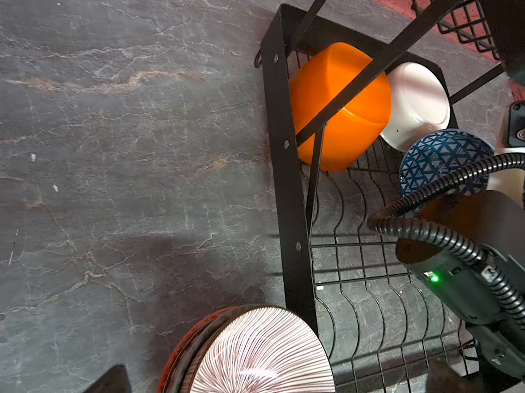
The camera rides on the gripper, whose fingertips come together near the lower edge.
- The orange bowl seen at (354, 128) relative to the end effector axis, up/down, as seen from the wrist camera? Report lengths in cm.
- up: 2.2cm
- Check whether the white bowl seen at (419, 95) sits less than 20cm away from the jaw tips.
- no
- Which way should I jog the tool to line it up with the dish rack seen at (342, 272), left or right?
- right
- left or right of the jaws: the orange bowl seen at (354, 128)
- right
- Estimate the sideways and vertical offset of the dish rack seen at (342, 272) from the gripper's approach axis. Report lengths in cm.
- right: 7.3cm / down: 12.8cm
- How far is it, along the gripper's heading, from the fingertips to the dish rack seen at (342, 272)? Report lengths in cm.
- 21.3cm
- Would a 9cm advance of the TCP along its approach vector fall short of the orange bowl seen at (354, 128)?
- yes
